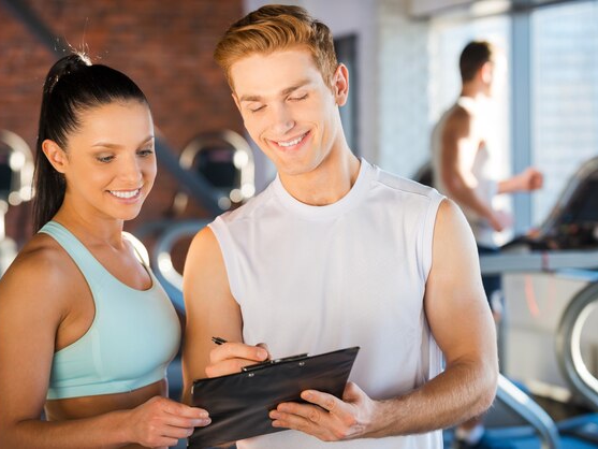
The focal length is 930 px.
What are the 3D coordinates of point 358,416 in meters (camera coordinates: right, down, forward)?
(0.09, 0.28, 1.35)

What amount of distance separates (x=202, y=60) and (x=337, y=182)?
6605mm

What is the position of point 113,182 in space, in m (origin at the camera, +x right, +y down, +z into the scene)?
(-0.32, -0.07, 1.59)

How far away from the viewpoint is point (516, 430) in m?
3.96

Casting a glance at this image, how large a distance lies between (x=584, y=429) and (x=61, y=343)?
3.37m

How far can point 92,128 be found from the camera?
1573 millimetres

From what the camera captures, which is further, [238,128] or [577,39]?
[238,128]

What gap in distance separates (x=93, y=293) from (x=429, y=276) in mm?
555

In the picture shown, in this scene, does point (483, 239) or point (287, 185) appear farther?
point (483, 239)

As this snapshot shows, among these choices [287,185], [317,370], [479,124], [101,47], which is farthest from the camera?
[101,47]

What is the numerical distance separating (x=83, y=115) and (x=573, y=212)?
2770 millimetres

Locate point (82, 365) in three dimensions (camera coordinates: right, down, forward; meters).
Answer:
(-0.35, 0.23, 1.51)

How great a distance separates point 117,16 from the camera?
7.75 m

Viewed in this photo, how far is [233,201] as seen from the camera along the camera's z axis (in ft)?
22.4

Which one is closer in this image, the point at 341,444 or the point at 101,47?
the point at 341,444

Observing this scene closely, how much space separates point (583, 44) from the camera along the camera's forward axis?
568cm

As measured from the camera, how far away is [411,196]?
1572mm

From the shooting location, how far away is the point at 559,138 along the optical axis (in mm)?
5988

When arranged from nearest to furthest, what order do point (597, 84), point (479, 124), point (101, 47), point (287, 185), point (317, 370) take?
1. point (317, 370)
2. point (287, 185)
3. point (479, 124)
4. point (597, 84)
5. point (101, 47)

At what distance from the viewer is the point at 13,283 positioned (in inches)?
56.9

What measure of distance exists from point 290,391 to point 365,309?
236 mm

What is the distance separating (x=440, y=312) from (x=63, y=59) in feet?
2.65

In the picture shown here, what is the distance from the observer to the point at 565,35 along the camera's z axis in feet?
19.2
